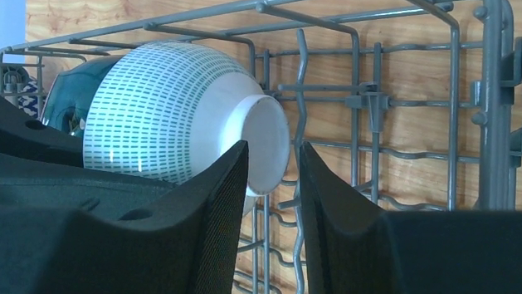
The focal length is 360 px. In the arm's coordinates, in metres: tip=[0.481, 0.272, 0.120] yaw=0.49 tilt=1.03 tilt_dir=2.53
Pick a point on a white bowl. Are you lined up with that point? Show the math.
White bowl: at (181, 103)
Going straight down, the gripper lands at: (367, 133)
Offset right in the image ≈ -0.036 m
Offset up in the image ≈ 0.019 m
Image right, in the arm's axes = (cos(yaw), sin(yaw)) = (cos(0.49), sin(0.49)) = (0.882, 0.471)
Image up, in the arm's axes = (-sin(yaw), cos(yaw)) = (-0.471, 0.882)
Move = offset right * image right + offset up * image up = -0.036 * (0.882, 0.471) + 0.019 * (-0.471, 0.882) = (-0.041, 0.000) m
Target = tip + move = (0.481, 0.272) + (-0.041, 0.000) = (0.440, 0.272) m
Distance to move = sqrt((-0.041)^2 + 0.000^2) = 0.041 m
Lined up (within 0.02 m)? 0.041 >= 0.02, so no
